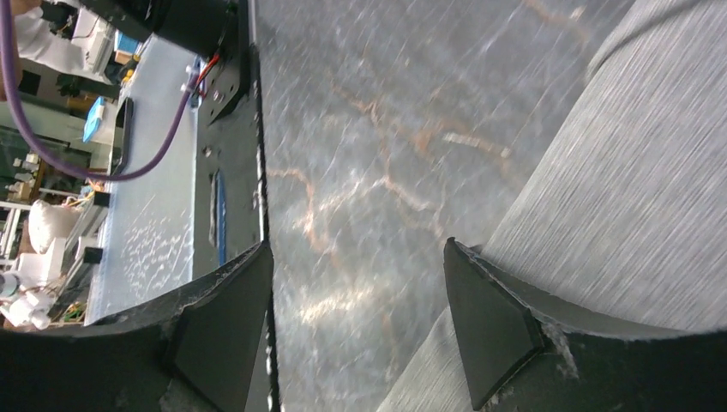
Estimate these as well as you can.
Has the surface at x=183, y=131 got more than 810 millimetres of space between it and the camera?
(A) No (B) Yes
Answer: A
The surface at x=183, y=131 and the surface at x=580, y=262: distance?
(A) 442 millimetres (B) 102 millimetres (C) 212 millimetres (D) 49 millimetres
Answer: A
How far is the surface at x=717, y=277 from the surface at x=399, y=27?
(A) 177 millimetres (B) 101 millimetres
Answer: A
How much larger is the depth of the surface at x=399, y=27 than that of the surface at x=580, y=262?
(A) 150 millimetres (B) 49 millimetres (C) 86 millimetres
Answer: C
How far back from the lens is the surface at x=545, y=219?
(A) 130 millimetres (B) 257 millimetres
Answer: A
In the actual world, the surface at x=394, y=89 is how far from the surface at x=722, y=208?
(A) 67 millimetres (B) 31 millimetres (C) 142 millimetres
Answer: C
